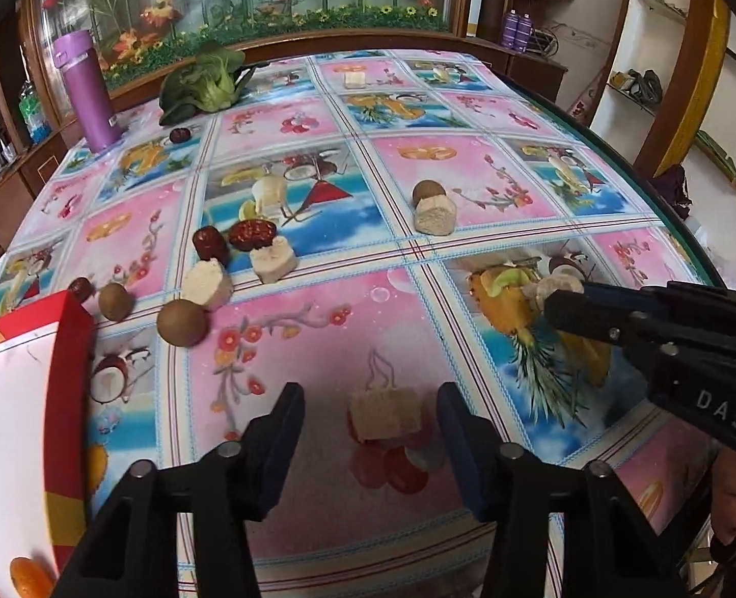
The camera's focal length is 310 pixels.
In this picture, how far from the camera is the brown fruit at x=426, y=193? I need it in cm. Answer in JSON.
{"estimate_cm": 18.5}
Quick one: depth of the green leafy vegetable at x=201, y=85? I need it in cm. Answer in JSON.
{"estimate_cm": 27.9}
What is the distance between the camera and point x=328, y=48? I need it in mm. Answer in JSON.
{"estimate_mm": 930}
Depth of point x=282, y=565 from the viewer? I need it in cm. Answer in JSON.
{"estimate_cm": 8.5}
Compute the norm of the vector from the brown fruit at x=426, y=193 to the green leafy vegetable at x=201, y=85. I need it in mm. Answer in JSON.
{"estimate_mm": 326}
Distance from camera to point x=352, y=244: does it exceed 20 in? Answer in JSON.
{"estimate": false}
